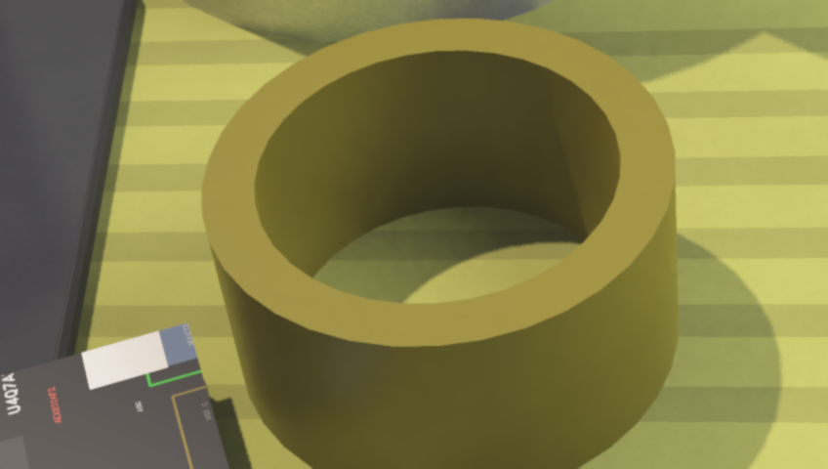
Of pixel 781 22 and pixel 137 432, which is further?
pixel 781 22

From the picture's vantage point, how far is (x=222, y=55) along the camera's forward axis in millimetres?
520

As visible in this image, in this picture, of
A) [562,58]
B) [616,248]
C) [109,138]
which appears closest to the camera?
[616,248]

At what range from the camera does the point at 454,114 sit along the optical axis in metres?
0.449

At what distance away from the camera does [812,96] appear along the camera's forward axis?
1.588 ft

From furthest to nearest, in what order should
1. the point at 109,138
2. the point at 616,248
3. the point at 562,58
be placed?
the point at 109,138 > the point at 562,58 > the point at 616,248

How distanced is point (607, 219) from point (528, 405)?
0.040 metres

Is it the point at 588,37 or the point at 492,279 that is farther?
the point at 588,37

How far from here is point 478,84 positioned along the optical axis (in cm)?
44.2

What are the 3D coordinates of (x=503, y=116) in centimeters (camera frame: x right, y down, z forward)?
(2.0, -2.6, 44.6)

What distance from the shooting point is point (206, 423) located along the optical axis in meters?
0.406

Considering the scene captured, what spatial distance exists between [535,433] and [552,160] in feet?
0.250

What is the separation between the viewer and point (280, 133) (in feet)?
1.397

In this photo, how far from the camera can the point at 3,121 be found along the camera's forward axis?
1.633 feet

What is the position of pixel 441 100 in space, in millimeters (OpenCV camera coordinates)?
(6, -30, 446)

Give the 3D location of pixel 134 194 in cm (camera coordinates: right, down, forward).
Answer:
(-6.8, -1.0, 48.5)

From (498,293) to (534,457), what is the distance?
0.040m

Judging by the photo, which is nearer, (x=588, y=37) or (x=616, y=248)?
(x=616, y=248)

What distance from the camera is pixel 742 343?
0.430m

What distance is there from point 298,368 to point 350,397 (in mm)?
12

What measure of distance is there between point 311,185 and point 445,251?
37 millimetres

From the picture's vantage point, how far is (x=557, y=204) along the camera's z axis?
457 millimetres

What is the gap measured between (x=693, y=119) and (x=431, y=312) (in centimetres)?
12.8
